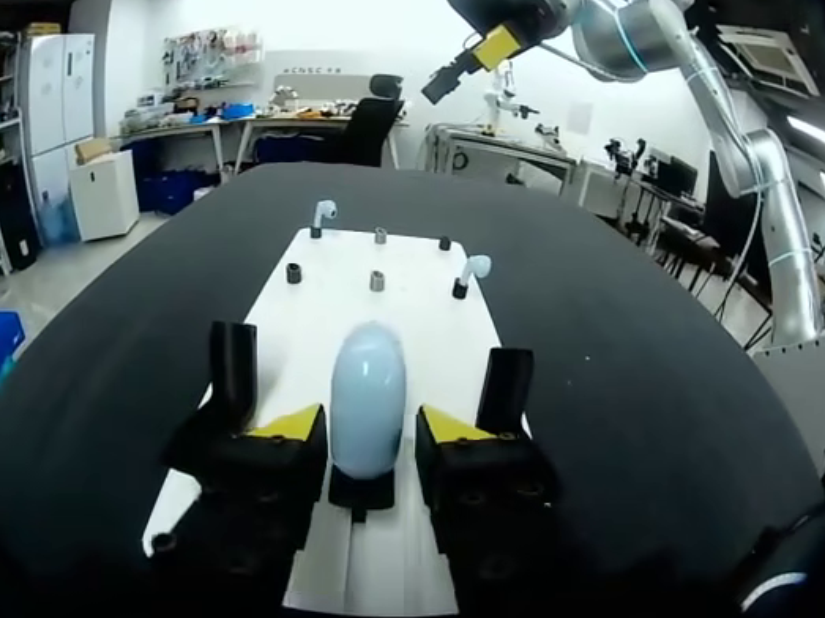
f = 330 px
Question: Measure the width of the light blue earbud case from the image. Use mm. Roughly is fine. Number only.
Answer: 22

